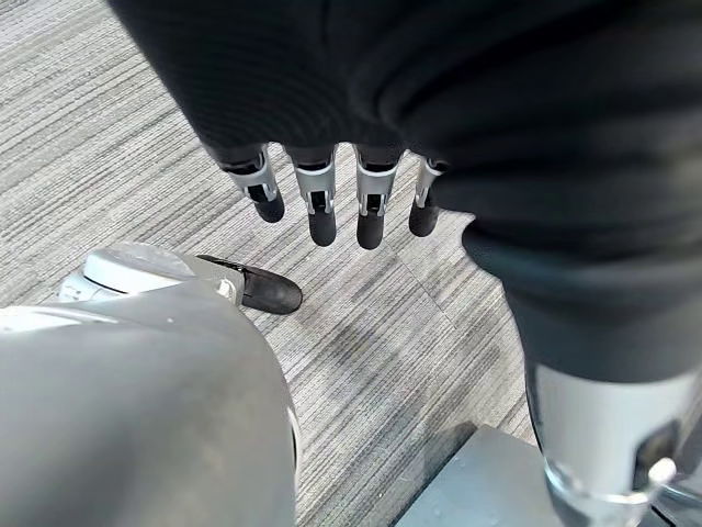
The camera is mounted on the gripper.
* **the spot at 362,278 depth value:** 574 mm
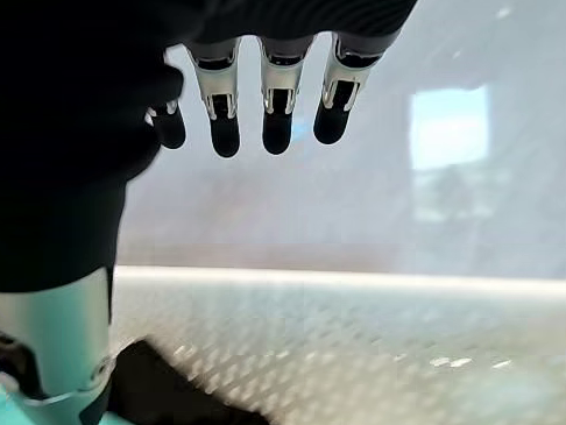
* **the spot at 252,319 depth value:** 282 mm
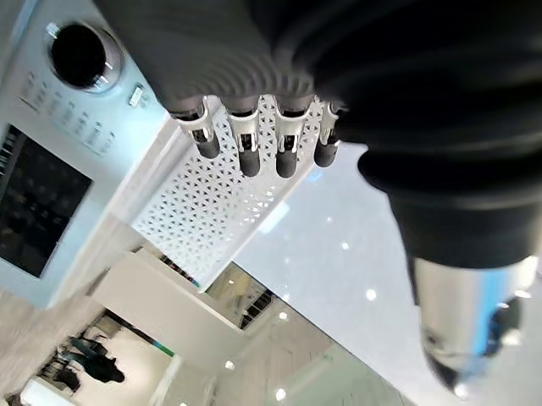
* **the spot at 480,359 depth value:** 127 mm
